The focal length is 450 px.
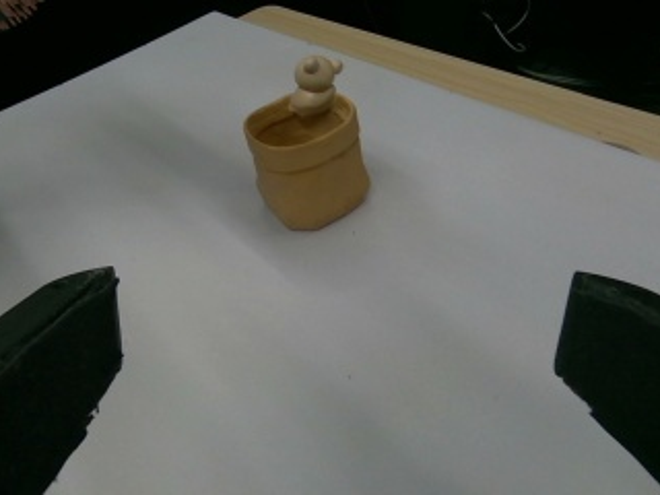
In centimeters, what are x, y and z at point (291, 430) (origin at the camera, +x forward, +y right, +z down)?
(24.1, -2.1, 9.9)

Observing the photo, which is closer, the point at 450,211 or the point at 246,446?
the point at 246,446

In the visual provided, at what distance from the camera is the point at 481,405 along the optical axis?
24.3 cm

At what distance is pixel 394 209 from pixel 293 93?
0.372ft

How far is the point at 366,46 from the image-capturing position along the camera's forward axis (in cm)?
57.7

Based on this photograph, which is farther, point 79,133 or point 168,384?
point 79,133

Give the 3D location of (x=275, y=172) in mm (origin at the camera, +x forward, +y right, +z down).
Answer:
(296, -37, -50)

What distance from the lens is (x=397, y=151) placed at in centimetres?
39.3

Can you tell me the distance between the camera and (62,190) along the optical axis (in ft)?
1.30

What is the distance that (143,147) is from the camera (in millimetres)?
431

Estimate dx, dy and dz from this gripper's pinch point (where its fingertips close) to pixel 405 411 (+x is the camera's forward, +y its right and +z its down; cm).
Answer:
(13.1, 4.1, 8.1)

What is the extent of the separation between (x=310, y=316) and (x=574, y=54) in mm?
1731

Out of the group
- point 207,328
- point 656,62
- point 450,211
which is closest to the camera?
point 207,328

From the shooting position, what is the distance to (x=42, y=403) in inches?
2.40

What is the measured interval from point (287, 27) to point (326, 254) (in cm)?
45.4

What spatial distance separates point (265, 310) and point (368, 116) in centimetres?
23.1

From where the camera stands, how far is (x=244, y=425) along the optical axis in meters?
0.24

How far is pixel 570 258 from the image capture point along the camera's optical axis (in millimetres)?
303

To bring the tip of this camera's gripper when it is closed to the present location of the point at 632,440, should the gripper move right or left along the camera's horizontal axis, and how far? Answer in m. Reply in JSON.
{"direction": "right", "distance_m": 0.051}

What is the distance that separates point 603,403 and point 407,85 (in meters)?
0.43

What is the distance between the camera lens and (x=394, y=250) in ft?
1.04

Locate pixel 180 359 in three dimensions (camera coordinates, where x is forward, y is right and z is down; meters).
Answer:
(0.273, -0.094, 0.070)

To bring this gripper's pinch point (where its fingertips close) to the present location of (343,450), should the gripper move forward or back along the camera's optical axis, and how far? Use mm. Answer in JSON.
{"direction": "forward", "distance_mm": 119}

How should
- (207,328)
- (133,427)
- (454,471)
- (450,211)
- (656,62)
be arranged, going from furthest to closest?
(656,62) → (450,211) → (207,328) → (133,427) → (454,471)

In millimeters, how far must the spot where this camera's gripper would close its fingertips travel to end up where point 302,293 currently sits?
189

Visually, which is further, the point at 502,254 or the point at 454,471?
the point at 502,254

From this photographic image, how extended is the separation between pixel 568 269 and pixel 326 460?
19.2 cm
